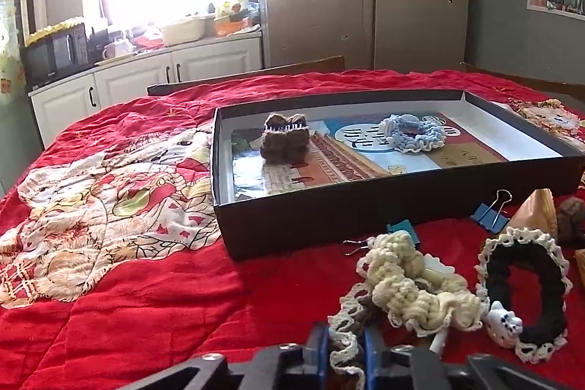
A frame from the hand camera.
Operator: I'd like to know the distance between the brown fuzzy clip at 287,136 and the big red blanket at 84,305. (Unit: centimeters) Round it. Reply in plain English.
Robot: distance from the brown fuzzy clip at 287,136 to the big red blanket at 84,305 is roughly 21 cm
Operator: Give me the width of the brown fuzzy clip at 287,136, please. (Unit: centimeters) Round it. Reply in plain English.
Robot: The real width of the brown fuzzy clip at 287,136 is roughly 4 cm.
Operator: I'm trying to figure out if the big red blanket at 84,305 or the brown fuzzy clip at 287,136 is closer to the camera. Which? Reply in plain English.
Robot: Out of the big red blanket at 84,305 and the brown fuzzy clip at 287,136, closest to the camera is the big red blanket.
